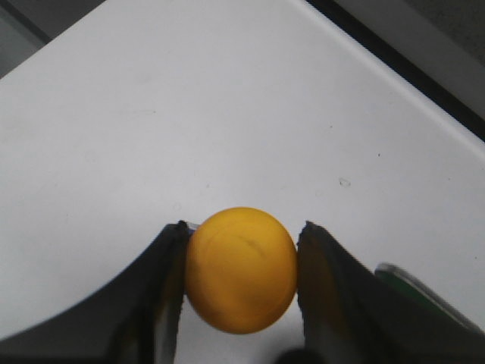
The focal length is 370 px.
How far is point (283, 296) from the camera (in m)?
0.115
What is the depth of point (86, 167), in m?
0.248
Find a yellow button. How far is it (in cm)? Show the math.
Pixel: (241, 253)
Endpoints: (238, 333), (244, 207)
Apparent size = sqrt((244 - 238)^2 + (333 - 207)^2) = 126 px
Actual size: about 3.9 cm
Depth = focal length * actual size / apparent size = 370 * 3.9 / 126 = 11.5 cm
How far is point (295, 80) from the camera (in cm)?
30.3
